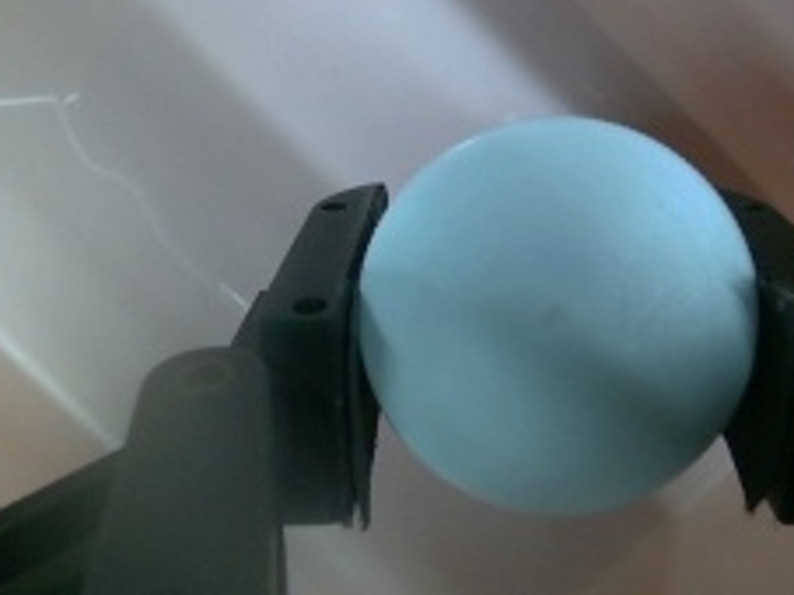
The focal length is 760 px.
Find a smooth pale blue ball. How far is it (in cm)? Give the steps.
Position in the image: (557, 309)
Opposite edges: (556, 120), (556, 512)
Apparent span = 512 - 120 = 392 px
True span ≈ 4.2 cm
Depth = focal length * true span / apparent span = 760 * 4.2 / 392 = 8.1 cm
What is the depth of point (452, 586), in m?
0.176
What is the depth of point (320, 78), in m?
0.159
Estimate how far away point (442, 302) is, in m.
0.080
